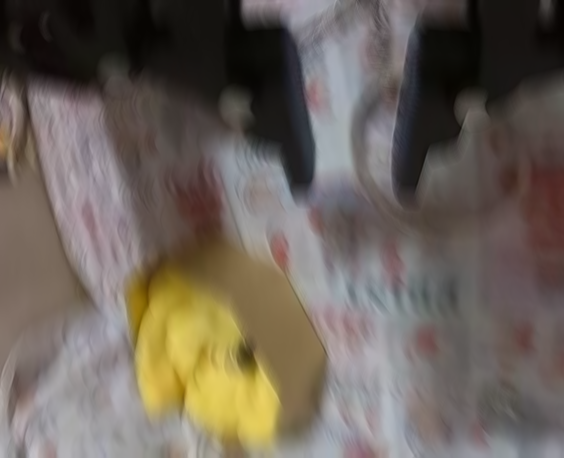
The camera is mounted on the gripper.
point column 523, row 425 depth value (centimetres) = 14.6
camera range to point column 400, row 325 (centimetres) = 17.3
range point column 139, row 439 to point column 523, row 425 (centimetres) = 25.1
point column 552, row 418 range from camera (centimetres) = 13.7
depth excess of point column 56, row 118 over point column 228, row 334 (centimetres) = 11.6
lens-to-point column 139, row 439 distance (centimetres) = 25.5
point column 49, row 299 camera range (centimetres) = 41.2
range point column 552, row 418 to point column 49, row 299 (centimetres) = 47.9
